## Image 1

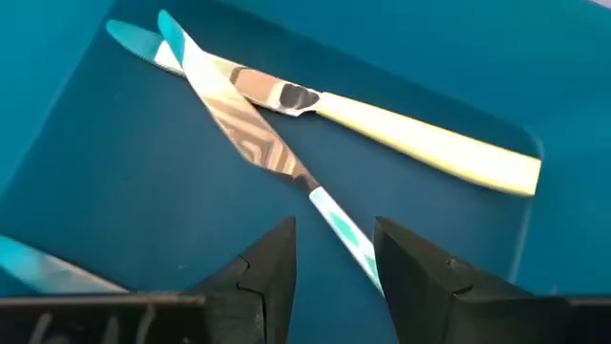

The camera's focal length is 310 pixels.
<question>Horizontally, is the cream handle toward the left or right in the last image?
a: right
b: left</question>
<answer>a</answer>
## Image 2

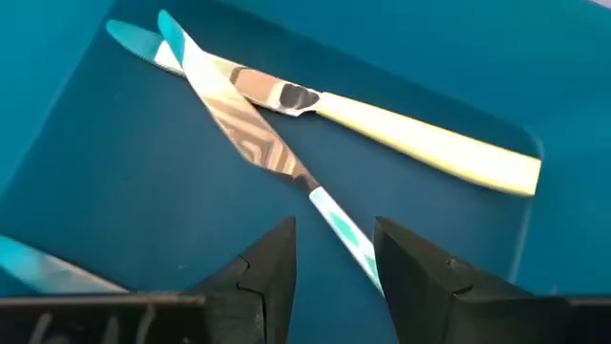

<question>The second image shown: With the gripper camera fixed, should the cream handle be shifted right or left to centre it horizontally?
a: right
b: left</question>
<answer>b</answer>
